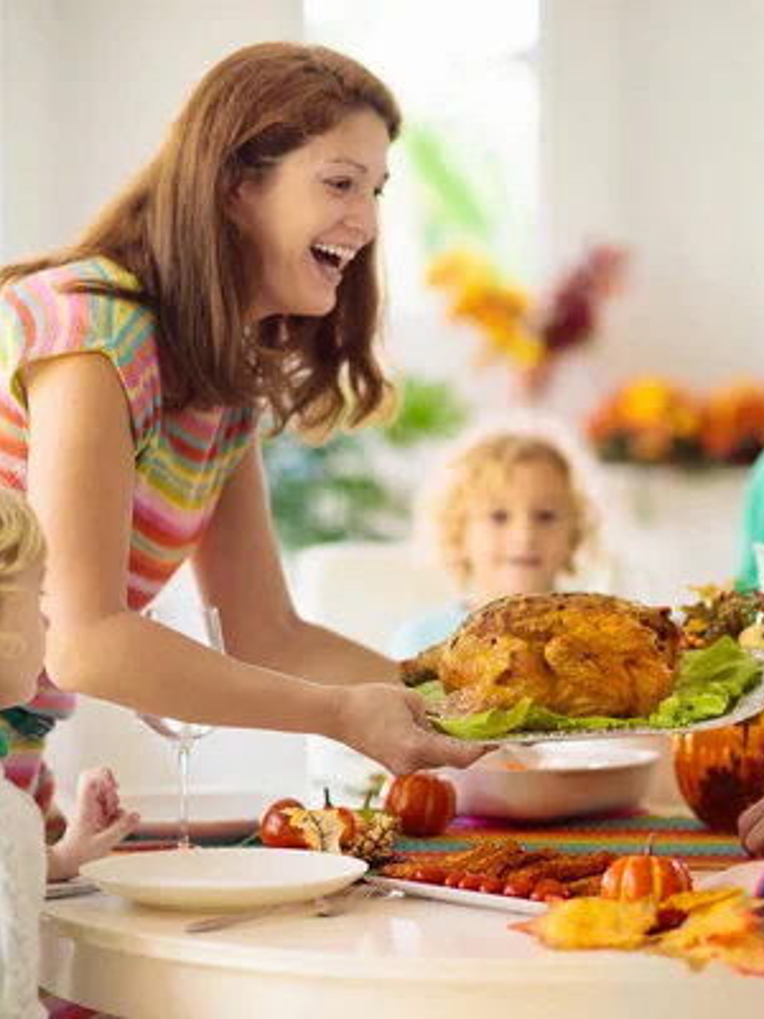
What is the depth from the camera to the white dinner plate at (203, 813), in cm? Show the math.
Opposite edges: (123, 798), (279, 798)
True size across the line of sight ≈ 19.0 cm
Size in the image = 279 - 123 = 156 px
Focal length ≈ 1880 px
Distance = focal length · true size / size in the image = 1880 · 19.0 / 156 = 229.0 cm
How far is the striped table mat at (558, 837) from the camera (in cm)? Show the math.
Opposite edges: (401, 839), (743, 855)
True size across the line of sight ≈ 38.4 cm
Size in the image = √((743 - 401)² + (855 - 839)²) = 342 px
Distance = focal length · true size / size in the image = 1880 · 38.4 / 342 = 211.1 cm
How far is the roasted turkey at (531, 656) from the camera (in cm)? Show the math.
Opposite edges: (419, 656), (681, 661)
True size across the line of sight ≈ 27.4 cm
Size in the image = √((681 - 419)² + (661 - 656)²) = 262 px
Distance = focal length · true size / size in the image = 1880 · 27.4 / 262 = 196.6 cm
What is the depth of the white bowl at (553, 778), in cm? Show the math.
Opposite edges: (438, 774), (665, 760)
True size across the line of sight ≈ 26.7 cm
Size in the image = √((665 - 438)² + (774 - 760)²) = 227 px
Distance = focal length · true size / size in the image = 1880 · 26.7 / 227 = 221.1 cm
